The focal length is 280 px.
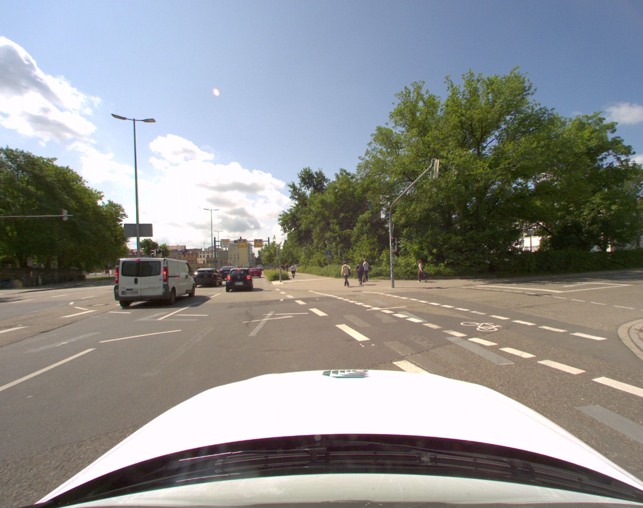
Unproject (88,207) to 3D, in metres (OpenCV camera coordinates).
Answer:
(-35.85, -7.11, 46.72)

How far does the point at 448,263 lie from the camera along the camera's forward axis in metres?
22.7

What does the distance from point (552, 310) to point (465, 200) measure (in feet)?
52.7

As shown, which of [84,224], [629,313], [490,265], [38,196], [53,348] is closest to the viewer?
[53,348]

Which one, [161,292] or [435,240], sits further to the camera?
[435,240]

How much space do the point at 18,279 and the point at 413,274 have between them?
45.5 m

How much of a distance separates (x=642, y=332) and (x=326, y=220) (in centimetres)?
3232

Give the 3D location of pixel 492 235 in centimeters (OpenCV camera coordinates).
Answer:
(1394, -150, 2177)

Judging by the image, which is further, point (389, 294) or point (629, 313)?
point (389, 294)

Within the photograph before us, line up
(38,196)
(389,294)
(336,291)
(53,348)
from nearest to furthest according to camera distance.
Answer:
(53,348), (389,294), (336,291), (38,196)

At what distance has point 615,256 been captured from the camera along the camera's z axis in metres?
25.5

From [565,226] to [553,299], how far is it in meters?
23.4

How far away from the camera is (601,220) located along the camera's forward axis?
24.4 metres

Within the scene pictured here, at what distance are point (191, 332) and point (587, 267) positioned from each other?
32586 mm

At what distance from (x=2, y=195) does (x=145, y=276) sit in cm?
3841

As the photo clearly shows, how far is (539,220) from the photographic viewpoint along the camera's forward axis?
81.5ft

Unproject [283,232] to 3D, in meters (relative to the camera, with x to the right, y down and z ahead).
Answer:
(-6.68, -3.82, 51.27)

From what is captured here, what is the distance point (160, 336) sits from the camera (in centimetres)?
649

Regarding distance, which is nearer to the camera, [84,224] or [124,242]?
[84,224]

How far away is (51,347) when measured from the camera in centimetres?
595

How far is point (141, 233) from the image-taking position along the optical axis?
70.4 ft

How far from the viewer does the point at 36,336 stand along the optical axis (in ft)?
22.7

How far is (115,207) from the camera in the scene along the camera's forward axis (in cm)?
4948
